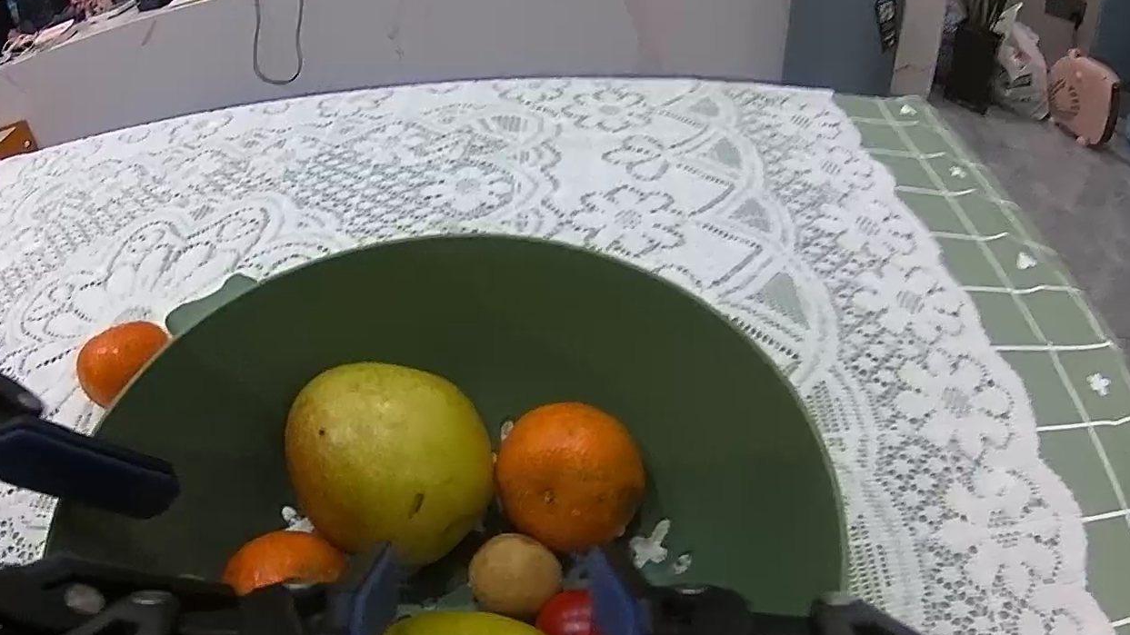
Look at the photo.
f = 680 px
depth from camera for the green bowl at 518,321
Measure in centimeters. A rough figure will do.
Estimated at 22 cm.
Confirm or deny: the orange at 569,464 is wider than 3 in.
No.
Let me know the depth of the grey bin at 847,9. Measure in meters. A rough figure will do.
Roughly 1.05 m from the viewpoint.
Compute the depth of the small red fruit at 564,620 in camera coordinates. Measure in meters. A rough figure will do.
It's 0.18 m away.
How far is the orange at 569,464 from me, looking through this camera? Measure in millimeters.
It's roughly 200 mm from the lens.
